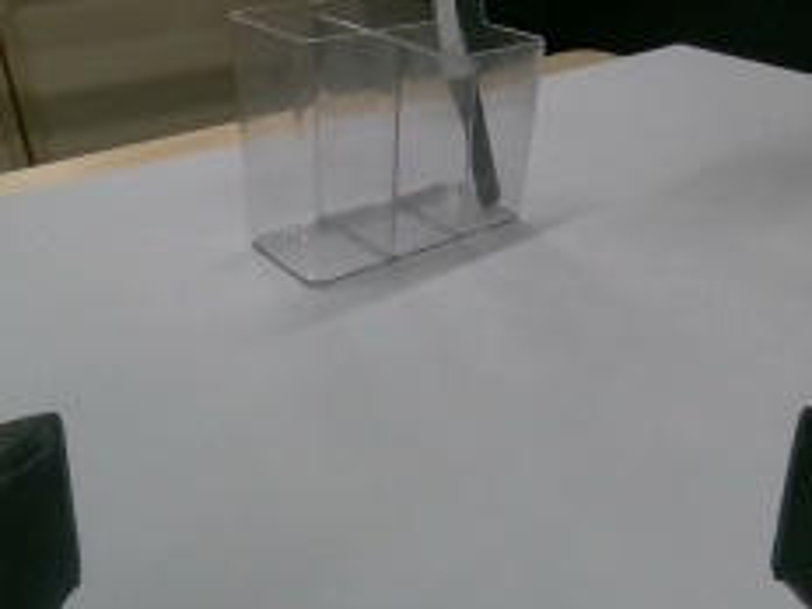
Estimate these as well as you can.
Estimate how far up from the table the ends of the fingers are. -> 0.088 metres
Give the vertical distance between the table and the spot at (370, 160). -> 0.051 metres
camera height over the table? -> 0.163 metres
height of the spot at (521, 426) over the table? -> 0.000 metres
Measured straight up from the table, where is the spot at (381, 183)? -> 0.040 metres
